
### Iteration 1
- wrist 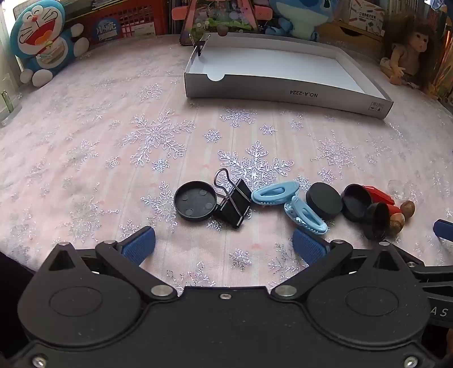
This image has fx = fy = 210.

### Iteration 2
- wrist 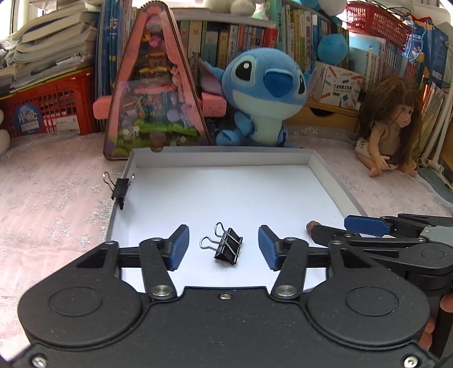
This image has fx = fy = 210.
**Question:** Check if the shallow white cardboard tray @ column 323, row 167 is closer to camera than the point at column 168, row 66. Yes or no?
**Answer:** No

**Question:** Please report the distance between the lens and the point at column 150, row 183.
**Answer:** 27.8 centimeters

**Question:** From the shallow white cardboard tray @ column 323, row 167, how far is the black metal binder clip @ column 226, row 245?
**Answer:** 21.9 centimeters

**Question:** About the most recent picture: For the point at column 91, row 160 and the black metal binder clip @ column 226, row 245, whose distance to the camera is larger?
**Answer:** The point at column 91, row 160

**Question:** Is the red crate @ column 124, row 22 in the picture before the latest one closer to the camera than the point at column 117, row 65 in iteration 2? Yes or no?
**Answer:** No

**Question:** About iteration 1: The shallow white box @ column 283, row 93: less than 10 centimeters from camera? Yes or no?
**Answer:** No

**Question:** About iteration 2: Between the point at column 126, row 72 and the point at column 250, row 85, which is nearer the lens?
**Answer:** The point at column 126, row 72

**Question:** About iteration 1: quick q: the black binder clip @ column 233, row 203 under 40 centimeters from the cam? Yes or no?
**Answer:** Yes

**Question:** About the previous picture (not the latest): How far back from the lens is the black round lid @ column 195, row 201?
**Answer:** 16.3 centimeters

